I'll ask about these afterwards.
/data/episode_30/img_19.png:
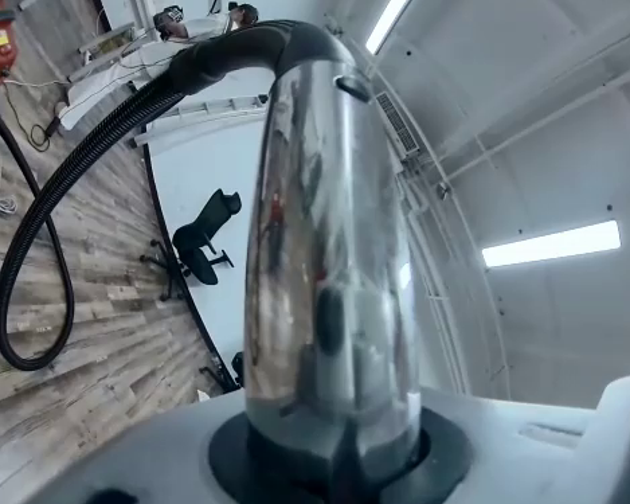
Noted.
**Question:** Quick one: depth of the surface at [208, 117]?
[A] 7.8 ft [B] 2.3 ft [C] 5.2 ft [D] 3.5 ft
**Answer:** A

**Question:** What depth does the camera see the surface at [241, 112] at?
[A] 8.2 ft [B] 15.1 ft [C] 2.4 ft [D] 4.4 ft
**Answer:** A

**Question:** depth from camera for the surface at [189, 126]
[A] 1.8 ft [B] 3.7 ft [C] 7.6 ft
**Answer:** C

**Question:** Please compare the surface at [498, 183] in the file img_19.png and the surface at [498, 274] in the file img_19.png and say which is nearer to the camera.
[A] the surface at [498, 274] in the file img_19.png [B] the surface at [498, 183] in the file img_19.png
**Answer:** B

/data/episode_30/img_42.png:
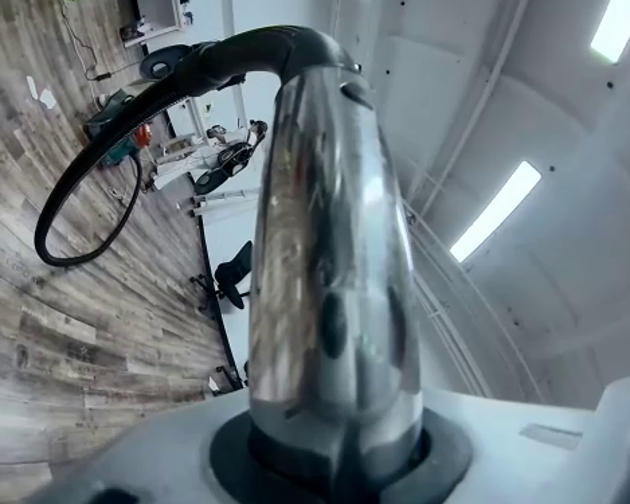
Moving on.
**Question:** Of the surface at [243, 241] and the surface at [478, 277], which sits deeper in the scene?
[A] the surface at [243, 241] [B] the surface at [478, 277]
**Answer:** A

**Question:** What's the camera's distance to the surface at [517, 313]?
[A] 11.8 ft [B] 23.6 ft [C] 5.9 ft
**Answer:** C

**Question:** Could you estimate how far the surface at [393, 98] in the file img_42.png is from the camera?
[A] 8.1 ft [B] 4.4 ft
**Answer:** A

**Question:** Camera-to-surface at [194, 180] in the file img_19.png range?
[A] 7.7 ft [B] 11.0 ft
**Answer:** A

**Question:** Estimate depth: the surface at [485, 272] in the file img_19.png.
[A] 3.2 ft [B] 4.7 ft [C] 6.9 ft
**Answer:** C

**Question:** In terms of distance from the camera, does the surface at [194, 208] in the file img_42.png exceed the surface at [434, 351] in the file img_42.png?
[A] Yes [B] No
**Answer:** A

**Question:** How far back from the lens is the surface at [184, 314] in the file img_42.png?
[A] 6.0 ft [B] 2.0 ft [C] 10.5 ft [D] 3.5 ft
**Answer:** A

